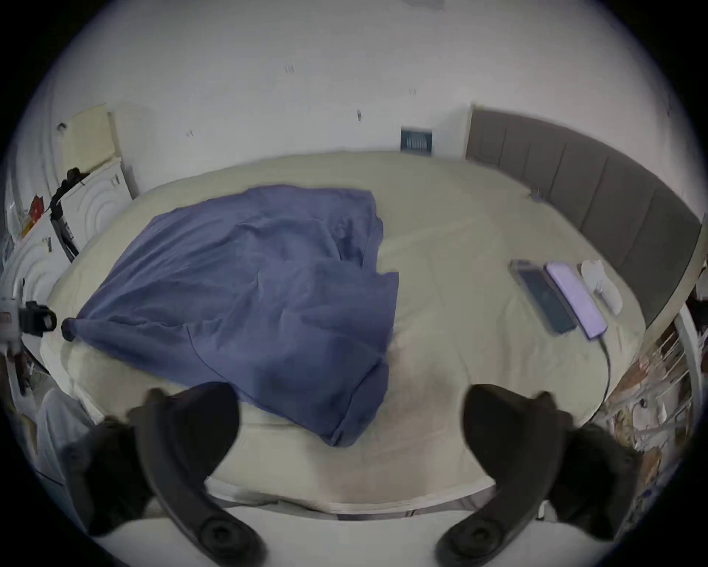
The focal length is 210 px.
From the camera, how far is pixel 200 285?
25.5 cm

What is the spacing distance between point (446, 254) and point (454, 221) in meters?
0.12

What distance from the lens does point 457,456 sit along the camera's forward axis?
0.12 m

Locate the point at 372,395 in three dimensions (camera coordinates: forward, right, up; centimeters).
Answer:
(15.8, 1.5, -9.3)

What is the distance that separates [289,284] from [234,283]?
0.288 ft

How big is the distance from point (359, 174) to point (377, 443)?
61.5 centimetres

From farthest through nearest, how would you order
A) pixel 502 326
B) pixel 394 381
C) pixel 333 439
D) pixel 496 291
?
pixel 496 291 → pixel 502 326 → pixel 394 381 → pixel 333 439

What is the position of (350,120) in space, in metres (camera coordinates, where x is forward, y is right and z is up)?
(0.846, -0.019, 0.821)

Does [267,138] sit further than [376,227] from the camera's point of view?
Yes

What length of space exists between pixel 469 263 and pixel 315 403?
26.8 centimetres

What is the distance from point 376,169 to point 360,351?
1.997 feet

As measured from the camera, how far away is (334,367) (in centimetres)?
18.6

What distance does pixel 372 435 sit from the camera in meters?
0.14

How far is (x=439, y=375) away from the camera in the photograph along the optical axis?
0.17m

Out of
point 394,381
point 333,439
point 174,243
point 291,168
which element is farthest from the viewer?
point 291,168

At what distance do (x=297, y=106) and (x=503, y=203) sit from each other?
3.315 ft

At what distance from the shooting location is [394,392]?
164mm

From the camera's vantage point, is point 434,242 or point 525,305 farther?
point 434,242

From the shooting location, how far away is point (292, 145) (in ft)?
3.00

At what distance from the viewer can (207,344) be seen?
0.638 feet

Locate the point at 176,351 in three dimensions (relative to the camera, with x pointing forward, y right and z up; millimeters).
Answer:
(184, -212, -80)

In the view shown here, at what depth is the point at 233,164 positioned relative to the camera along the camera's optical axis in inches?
36.82

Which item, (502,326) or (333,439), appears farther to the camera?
(502,326)
